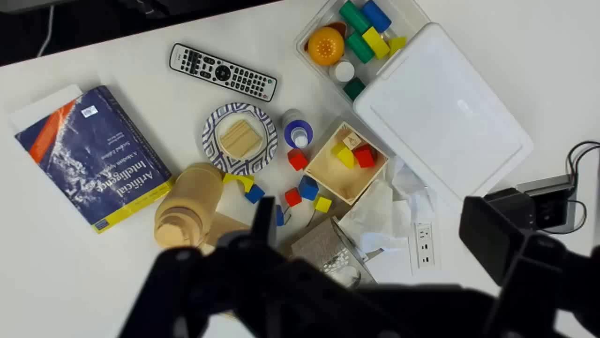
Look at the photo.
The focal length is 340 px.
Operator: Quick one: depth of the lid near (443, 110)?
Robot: 62.1 centimetres.
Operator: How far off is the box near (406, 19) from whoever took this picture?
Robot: 68.0 centimetres.
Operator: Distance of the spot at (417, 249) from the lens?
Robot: 85.8 centimetres.
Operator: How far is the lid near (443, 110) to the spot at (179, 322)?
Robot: 62.5 centimetres.
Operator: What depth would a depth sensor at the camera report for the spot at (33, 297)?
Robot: 79.4 centimetres.
